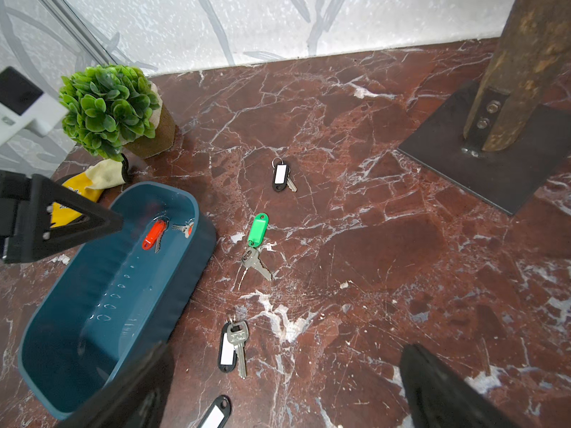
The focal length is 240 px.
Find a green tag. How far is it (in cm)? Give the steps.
Location: (256, 234)
Edge pixels: (252, 247), (263, 213)
Span in the image = √((263 − 252)² + (247 − 213)²) = 36 px
True span ≈ 4.8 cm
Depth = focal length × true span / span in the image = 240 × 4.8 / 36 = 32.0 cm
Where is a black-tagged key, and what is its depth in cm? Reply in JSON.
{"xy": [228, 351], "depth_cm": 27.3}
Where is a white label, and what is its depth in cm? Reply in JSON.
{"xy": [280, 173], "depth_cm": 36.1}
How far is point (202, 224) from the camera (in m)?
0.30
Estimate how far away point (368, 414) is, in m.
0.21
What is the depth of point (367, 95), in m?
0.39
